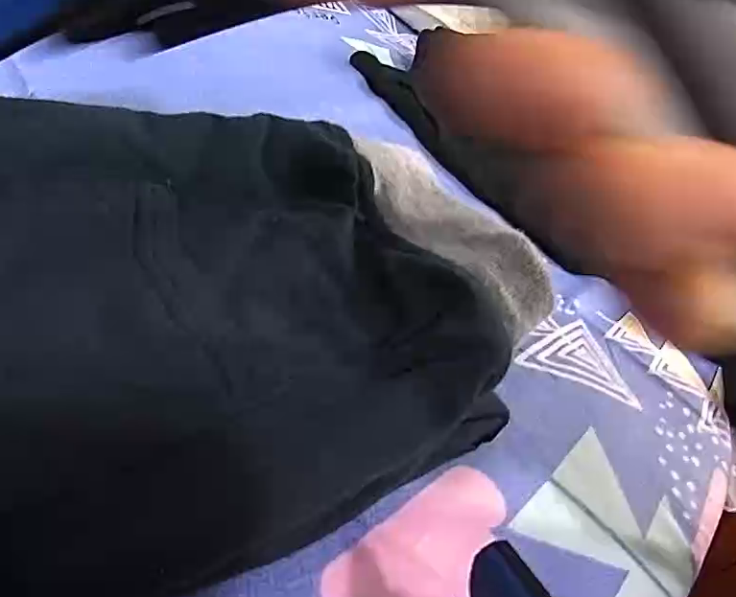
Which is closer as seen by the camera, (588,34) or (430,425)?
(588,34)

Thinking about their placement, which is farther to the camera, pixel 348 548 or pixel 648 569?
pixel 648 569

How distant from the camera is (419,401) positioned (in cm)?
16.8

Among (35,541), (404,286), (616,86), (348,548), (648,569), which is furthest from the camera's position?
(648,569)

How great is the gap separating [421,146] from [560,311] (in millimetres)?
178

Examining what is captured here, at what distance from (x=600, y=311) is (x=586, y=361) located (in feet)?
0.260

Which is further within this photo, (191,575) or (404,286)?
(404,286)

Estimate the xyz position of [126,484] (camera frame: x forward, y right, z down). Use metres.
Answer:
(0.117, -0.052, 0.041)

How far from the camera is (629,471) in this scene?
0.818 feet

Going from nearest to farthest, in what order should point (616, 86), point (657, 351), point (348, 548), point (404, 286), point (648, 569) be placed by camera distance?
1. point (616, 86)
2. point (348, 548)
3. point (404, 286)
4. point (648, 569)
5. point (657, 351)

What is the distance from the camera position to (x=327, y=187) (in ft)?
0.623

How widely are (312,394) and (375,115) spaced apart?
0.344m

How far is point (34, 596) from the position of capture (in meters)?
0.096

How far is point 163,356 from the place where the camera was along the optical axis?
0.136 m

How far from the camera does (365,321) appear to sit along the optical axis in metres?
0.169

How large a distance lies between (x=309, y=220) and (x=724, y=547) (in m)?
0.260

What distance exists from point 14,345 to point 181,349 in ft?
0.135

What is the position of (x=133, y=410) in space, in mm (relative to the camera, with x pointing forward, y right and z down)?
(126, -53, 25)

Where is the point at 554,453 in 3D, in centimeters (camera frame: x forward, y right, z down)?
(23.6, 8.1, 6.2)

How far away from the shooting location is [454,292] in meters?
0.173

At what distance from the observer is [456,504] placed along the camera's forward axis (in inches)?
7.39

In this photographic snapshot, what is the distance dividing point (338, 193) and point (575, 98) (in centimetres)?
11.9

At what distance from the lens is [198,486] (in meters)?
0.126
